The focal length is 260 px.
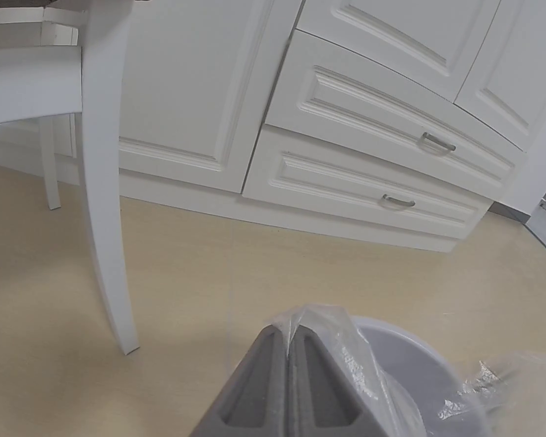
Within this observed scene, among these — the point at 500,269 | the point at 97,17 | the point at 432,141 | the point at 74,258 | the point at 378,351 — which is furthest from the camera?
the point at 500,269

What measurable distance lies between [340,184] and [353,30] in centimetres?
33.2

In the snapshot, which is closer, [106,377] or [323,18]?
[106,377]

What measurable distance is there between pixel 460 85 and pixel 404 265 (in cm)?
51.0

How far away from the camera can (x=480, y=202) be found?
666 millimetres

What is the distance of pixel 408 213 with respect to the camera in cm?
66.3

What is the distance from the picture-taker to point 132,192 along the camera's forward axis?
1.852 ft

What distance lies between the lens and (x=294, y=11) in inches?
13.69

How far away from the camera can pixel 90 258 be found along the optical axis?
418 mm

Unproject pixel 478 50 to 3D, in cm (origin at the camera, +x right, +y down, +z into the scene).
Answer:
(45.3, -36.2, 38.5)

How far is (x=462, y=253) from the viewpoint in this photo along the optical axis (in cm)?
86.9

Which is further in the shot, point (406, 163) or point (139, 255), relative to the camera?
point (406, 163)

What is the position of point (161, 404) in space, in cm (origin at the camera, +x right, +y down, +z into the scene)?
(-15.1, 25.1, 28.7)

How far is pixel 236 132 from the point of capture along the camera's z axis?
48.6 cm

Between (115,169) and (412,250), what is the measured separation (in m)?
0.850

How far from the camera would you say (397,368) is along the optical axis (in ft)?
0.697

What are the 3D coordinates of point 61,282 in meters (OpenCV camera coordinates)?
(-0.360, 0.114, 0.359)

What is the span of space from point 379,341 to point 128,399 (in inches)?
12.71

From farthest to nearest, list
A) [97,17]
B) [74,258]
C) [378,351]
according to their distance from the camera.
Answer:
[74,258], [378,351], [97,17]

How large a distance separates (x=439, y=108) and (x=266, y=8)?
16.09 inches

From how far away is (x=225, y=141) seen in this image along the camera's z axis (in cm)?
49.7

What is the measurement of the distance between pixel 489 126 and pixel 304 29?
539 millimetres
